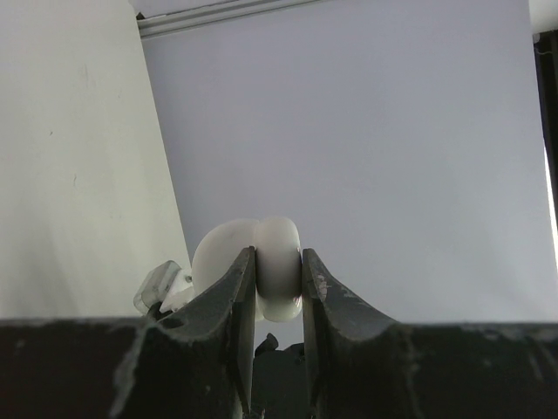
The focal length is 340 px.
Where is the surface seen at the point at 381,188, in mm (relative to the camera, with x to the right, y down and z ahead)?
(239, -51, 839)

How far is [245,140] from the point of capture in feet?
2.71

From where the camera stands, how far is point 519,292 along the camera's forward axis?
0.86m

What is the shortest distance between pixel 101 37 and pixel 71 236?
1.188 ft

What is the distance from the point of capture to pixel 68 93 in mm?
431

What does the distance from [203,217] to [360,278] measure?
0.42m

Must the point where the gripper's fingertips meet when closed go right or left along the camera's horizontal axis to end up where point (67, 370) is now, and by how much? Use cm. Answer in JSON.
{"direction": "left", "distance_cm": 1.8}

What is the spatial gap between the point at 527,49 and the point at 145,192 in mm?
937

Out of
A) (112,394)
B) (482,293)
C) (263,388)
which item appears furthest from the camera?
(482,293)

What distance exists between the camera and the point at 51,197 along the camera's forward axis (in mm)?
361

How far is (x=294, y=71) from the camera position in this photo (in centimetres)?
81.5

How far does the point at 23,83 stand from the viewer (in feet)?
1.16

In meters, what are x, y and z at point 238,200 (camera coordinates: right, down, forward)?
(-0.113, -0.021, 0.838)

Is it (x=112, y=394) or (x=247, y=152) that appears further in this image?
(x=247, y=152)

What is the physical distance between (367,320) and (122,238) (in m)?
0.49

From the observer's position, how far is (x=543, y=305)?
865 millimetres

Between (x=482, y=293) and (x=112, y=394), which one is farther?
(x=482, y=293)

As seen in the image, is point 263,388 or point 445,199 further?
point 445,199

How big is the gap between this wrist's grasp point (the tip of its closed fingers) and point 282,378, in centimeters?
13.1

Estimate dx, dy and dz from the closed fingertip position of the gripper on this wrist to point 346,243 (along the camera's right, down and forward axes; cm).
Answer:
(15.7, 6.6, 70.0)

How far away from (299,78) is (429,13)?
0.35 metres

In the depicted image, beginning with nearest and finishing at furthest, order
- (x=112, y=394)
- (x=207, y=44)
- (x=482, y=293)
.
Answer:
1. (x=112, y=394)
2. (x=207, y=44)
3. (x=482, y=293)

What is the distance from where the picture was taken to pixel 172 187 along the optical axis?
2.520 ft

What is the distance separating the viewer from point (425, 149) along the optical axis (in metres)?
0.83

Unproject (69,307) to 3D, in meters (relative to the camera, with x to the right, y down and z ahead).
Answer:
(-0.227, 0.104, 0.355)

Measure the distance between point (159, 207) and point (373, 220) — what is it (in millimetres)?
500

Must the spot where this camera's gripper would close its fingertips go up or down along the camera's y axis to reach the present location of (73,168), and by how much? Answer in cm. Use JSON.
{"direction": "up", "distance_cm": 6.9}
